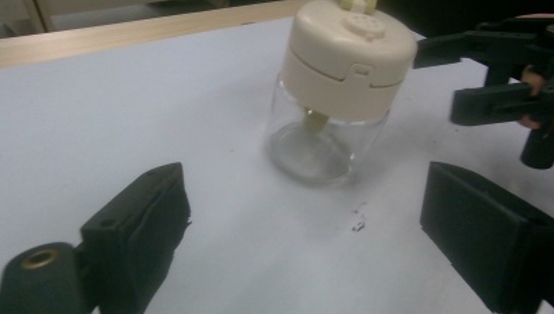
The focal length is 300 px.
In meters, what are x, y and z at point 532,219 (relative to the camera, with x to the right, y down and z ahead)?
(0.054, 0.013, 0.063)

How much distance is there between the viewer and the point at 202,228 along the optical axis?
19.6 cm

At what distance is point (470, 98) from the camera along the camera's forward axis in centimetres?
17.9

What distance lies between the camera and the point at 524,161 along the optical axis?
261mm

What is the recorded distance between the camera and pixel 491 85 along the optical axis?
0.247 m

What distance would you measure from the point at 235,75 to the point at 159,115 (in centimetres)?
10.5

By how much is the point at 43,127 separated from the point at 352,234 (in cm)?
25.0

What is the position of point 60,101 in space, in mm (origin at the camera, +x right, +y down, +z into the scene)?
(-187, -48, 255)

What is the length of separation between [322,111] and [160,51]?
0.238 m

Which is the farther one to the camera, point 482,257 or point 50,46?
point 50,46

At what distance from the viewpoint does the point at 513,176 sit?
0.296 meters

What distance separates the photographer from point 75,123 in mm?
241

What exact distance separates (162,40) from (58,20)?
5.744 feet

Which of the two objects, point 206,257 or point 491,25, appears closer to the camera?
point 206,257

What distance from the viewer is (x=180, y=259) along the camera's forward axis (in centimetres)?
17.9

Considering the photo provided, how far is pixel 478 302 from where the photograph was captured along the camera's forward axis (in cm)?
19.4

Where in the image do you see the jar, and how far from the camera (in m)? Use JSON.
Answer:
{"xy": [335, 83], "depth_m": 0.174}

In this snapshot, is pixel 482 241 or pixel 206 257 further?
pixel 206 257
